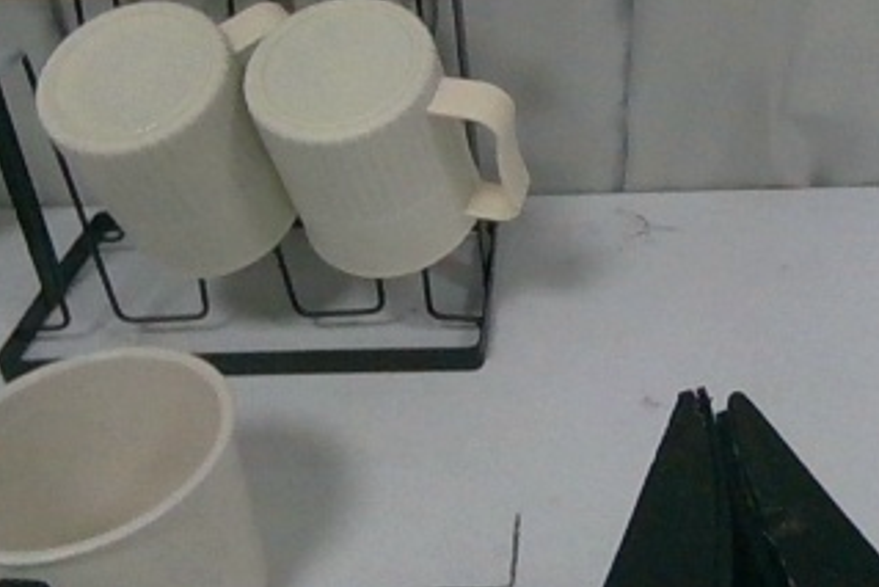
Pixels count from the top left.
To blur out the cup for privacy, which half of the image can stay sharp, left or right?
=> Right
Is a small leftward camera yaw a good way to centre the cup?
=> Yes
